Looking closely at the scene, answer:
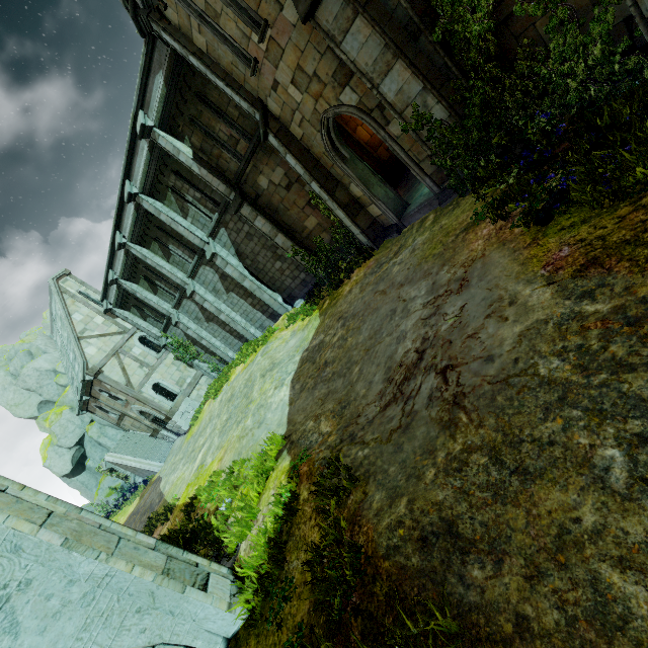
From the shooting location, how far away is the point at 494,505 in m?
3.07

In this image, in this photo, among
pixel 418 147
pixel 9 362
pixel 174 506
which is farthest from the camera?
pixel 9 362

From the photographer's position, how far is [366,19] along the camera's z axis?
675cm

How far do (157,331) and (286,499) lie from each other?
22.3 metres

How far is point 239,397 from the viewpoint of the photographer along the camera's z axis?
45.1 feet

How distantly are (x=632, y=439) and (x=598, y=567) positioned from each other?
967 mm

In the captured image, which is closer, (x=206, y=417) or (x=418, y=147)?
(x=418, y=147)

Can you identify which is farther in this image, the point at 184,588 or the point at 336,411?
the point at 336,411

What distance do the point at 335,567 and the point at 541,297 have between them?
13.4 ft

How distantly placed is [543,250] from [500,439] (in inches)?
110

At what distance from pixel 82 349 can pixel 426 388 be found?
2426 centimetres

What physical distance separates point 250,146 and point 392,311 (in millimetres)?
9551

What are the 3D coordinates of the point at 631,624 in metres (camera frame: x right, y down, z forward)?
(1.90, 1.86, 2.00)

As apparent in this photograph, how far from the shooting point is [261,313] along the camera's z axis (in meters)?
19.0

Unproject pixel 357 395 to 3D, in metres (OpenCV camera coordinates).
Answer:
(0.67, 1.41, 6.39)

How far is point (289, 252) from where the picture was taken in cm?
1491

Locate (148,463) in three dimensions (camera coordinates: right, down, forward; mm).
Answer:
(-13394, 10615, 24703)

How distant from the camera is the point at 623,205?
3.89m

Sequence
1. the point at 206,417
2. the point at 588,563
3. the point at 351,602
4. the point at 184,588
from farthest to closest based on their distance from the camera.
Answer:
the point at 206,417 > the point at 184,588 > the point at 351,602 > the point at 588,563

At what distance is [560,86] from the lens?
6004mm

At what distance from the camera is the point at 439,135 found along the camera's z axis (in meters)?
7.47

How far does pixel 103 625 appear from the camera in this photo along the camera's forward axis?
390 cm

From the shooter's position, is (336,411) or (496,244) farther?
(336,411)
